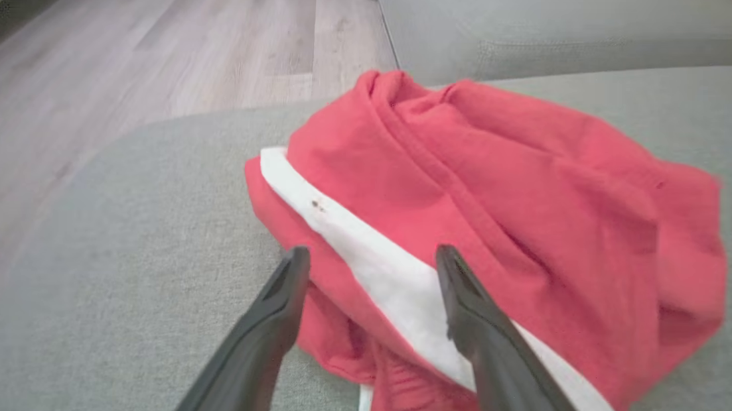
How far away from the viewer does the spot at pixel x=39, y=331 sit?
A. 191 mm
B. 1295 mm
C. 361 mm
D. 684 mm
A
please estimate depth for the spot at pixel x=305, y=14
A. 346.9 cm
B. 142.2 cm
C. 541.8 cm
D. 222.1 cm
B
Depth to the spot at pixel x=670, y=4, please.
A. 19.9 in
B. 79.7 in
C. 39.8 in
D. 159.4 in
A
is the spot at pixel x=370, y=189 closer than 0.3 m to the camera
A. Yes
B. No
A
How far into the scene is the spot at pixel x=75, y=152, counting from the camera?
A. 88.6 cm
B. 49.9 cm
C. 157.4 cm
A
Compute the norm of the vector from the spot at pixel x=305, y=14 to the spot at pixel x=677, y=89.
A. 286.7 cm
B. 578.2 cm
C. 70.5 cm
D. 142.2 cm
D
